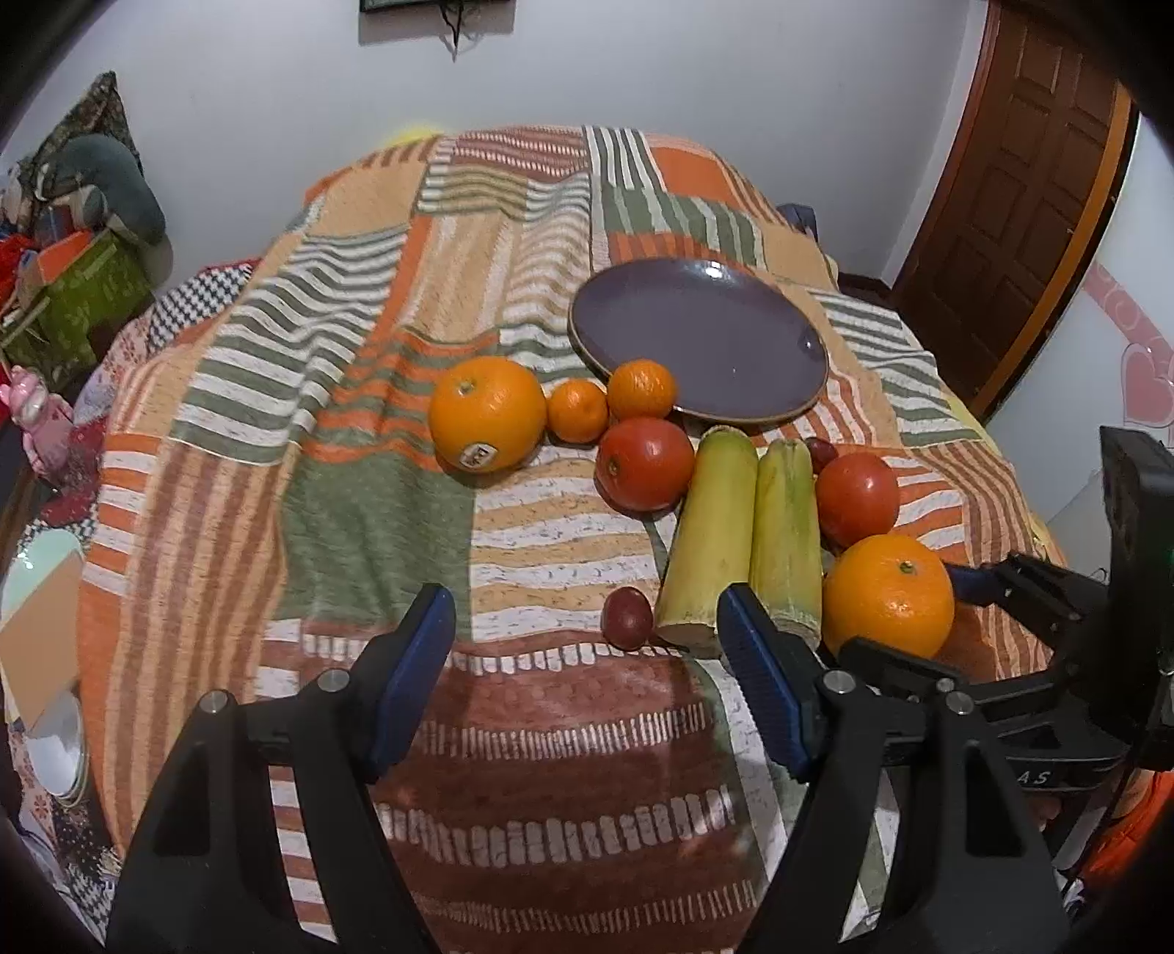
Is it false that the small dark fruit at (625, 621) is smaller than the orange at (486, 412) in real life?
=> no
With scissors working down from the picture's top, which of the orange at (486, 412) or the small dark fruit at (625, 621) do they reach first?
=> the orange
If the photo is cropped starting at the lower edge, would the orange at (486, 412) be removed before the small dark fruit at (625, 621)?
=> no
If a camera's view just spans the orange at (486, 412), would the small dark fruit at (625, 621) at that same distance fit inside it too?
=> yes
